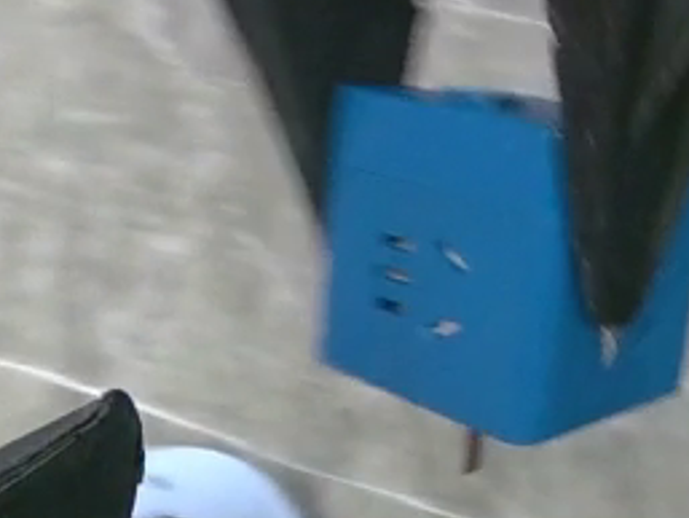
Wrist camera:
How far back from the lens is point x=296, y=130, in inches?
8.3 in
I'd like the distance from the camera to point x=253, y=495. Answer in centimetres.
35.5 cm
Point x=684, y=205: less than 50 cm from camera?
Yep
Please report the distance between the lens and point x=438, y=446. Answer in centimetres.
37.9 cm
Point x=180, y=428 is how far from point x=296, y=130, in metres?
0.218 m
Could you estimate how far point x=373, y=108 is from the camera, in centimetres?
20.5 cm
